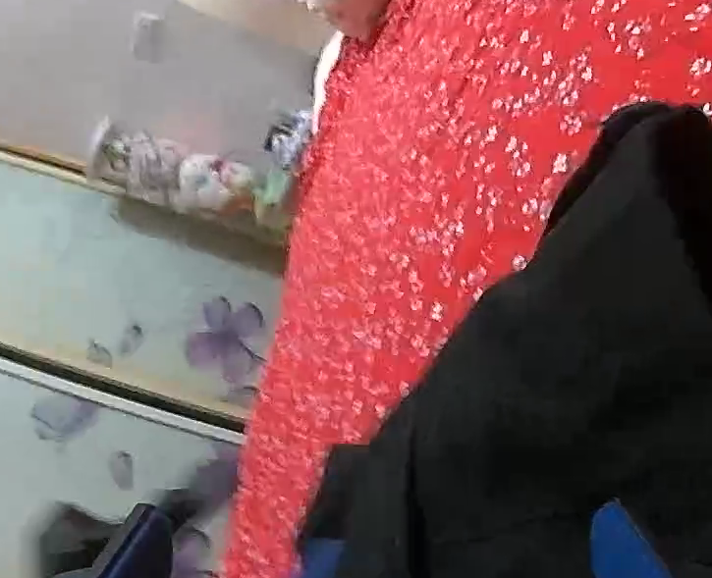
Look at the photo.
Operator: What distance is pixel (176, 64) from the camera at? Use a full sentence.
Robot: From the lens, pixel (176, 64) is about 204.7 cm away.
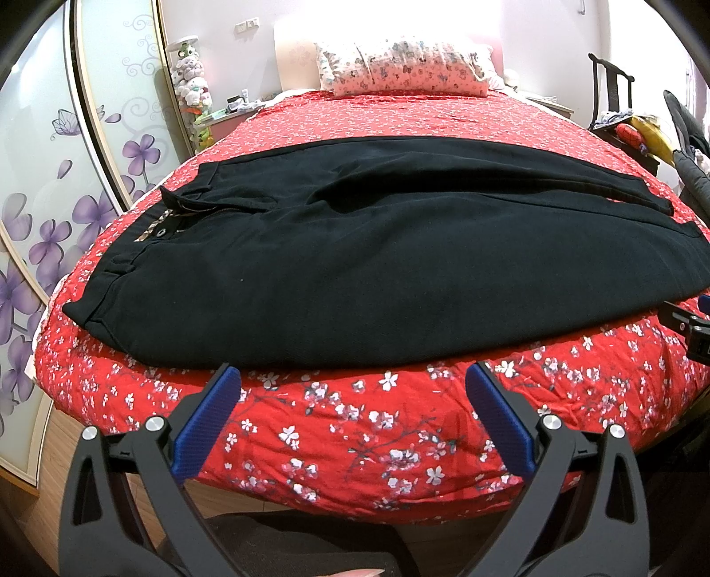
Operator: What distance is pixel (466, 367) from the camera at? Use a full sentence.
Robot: From the lens, pixel (466, 367) is about 13.2 cm away.
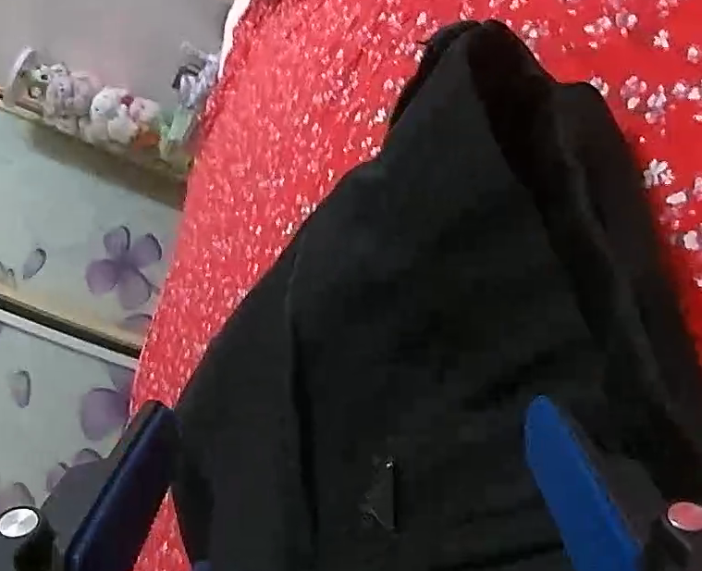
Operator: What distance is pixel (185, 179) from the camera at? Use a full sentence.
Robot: From the lens, pixel (185, 179) is about 224.2 cm away.
